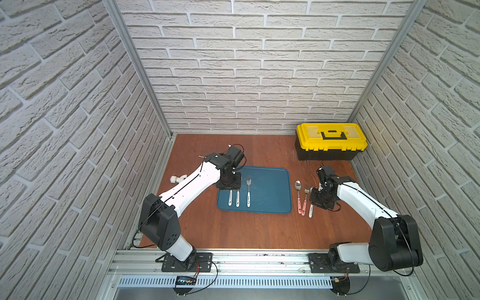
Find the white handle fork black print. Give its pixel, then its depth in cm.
(248, 181), 99.6 cm
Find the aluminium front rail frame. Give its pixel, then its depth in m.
(229, 270), 0.745 m
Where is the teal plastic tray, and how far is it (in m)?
(270, 187), 0.978 m
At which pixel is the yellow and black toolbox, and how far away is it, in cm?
(314, 141), 97.7 cm
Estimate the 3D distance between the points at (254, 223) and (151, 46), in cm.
96.0
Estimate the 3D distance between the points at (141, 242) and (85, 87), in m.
0.655
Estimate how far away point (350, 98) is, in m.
1.055
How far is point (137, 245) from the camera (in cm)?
81.3
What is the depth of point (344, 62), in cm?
89.5
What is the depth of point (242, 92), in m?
1.032
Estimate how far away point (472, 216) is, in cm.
54.0
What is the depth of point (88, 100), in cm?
61.7
